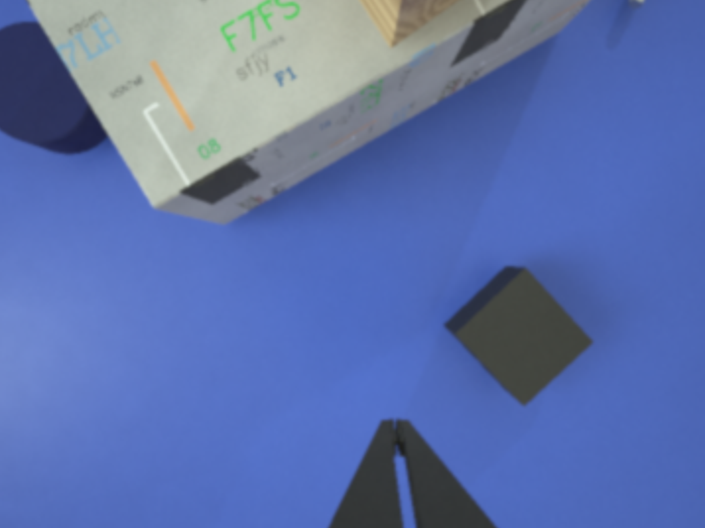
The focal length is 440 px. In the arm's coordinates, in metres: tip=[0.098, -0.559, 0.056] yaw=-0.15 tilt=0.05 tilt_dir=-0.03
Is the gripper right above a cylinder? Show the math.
Cylinder: at (34, 91)
Spot straight below the gripper: (378, 367)
Error right in the image ~ -0.151 m
Error up in the image ~ 0.127 m
Image right, in the arm's axes = (cos(yaw), sin(yaw)) = (cos(-0.15), sin(-0.15)) = (0.989, -0.149)
Image up, in the arm's axes = (-sin(yaw), cos(yaw)) = (0.149, 0.989)
Move = error right * image right + error up * image up = -0.151 * (0.989, -0.149) + 0.127 * (0.149, 0.989) = (-0.130, 0.148) m
Target = tip + move = (0.098, -0.559) + (-0.130, 0.148) = (-0.032, -0.411) m
Length of the move = sqrt((-0.130)**2 + 0.148**2) = 0.197 m
Lined up (within 0.02 m)? 0.197 >= 0.02, so no
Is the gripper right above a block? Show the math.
Block: at (518, 333)
Spot straight below the gripper: (378, 367)
Error right in the image ~ 0.062 m
Error up in the image ~ 0.024 m
Image right, in the arm's axes = (cos(yaw), sin(yaw)) = (cos(-0.15), sin(-0.15)) = (0.989, -0.149)
Image up, in the arm's axes = (-sin(yaw), cos(yaw)) = (0.149, 0.989)
Move = error right * image right + error up * image up = 0.062 * (0.989, -0.149) + 0.024 * (0.149, 0.989) = (0.065, 0.014) m
Target = tip + move = (0.098, -0.559) + (0.065, 0.014) = (0.163, -0.545) m
Length of the move = sqrt(0.065**2 + 0.014**2) = 0.066 m
Lined up (within 0.02 m)? 0.066 >= 0.02, so no
